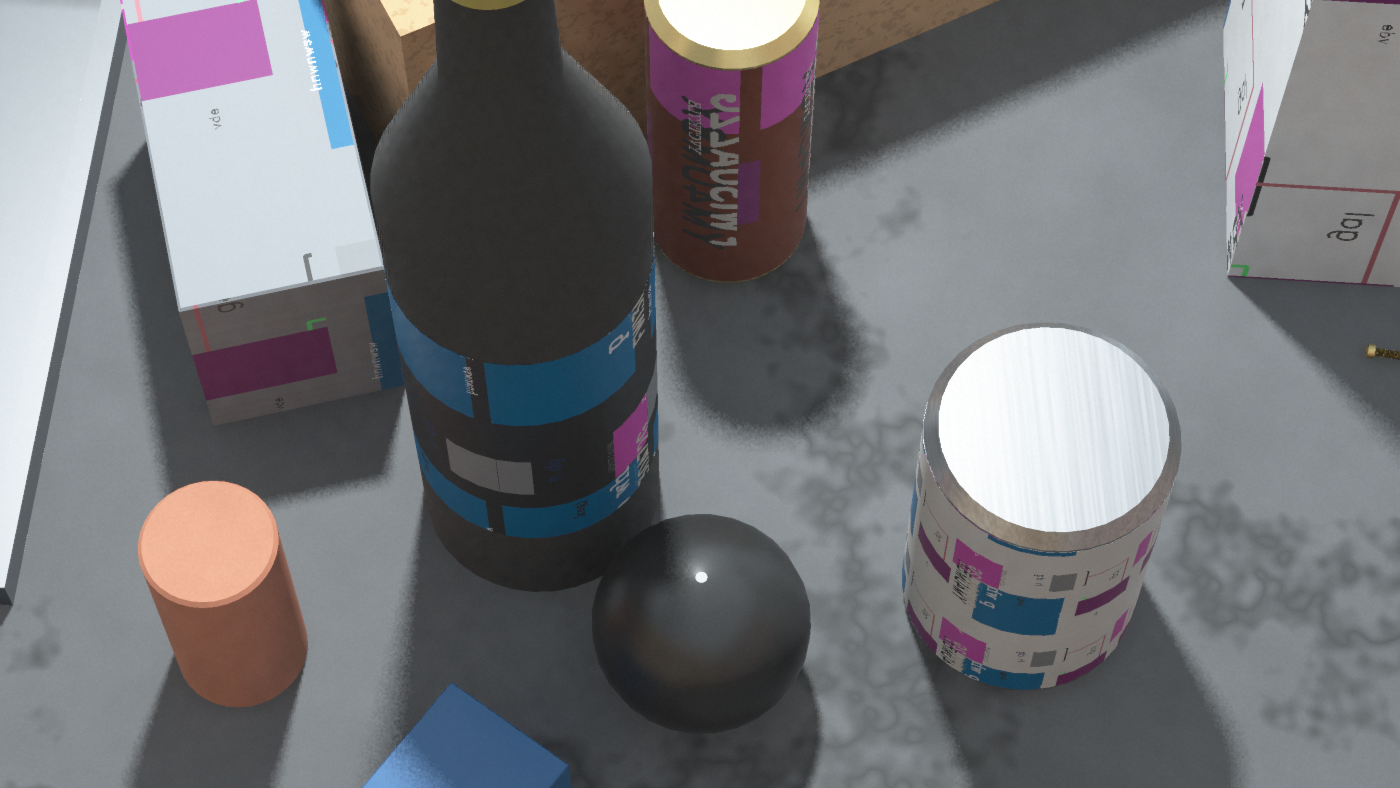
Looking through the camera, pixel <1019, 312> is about 100.2 cm away.
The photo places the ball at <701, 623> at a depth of 87.9 cm.
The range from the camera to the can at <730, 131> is 92.1 cm.
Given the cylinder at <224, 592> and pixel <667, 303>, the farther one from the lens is pixel <667, 303>.
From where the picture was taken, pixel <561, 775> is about 87.9 cm away.
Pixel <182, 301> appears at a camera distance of 91.5 cm.
